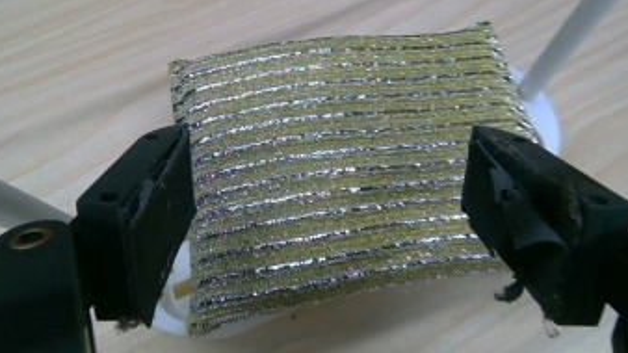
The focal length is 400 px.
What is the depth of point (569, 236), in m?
0.066
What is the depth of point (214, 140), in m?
0.134
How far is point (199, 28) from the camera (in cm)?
21.2
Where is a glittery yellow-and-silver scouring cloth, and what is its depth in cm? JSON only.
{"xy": [329, 119], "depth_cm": 13.5}
